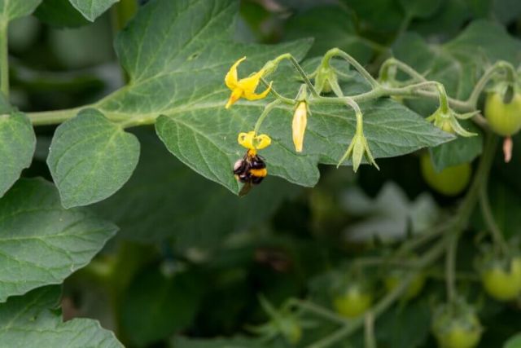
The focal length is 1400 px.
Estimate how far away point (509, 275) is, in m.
0.69
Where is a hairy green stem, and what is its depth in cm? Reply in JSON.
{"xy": [492, 219], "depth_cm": 70.9}
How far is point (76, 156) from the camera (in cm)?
55.5
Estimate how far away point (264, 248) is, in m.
0.91
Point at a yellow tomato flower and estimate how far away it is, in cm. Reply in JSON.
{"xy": [243, 85], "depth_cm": 52.9}
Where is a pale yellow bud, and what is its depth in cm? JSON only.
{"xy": [299, 125], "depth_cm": 53.1}
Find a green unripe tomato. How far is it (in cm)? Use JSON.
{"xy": [445, 176], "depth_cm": 69.9}
